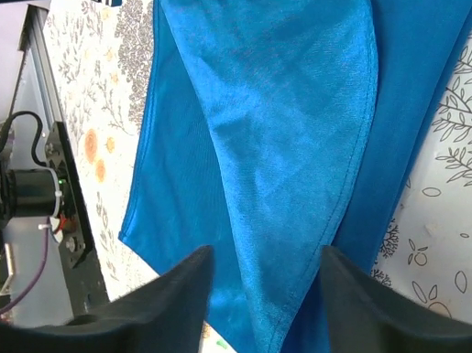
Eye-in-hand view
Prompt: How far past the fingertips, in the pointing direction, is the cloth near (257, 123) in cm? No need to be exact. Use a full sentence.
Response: The remaining forward travel before the fingers are even with the cloth near (257, 123) is 9 cm.

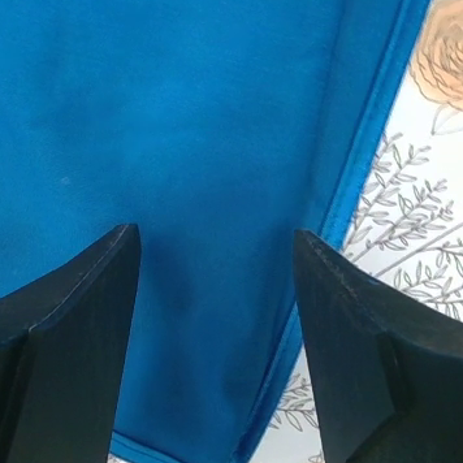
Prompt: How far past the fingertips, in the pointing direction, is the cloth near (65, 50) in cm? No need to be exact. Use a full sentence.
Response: The remaining forward travel before the fingers are even with the cloth near (65, 50) is 5 cm.

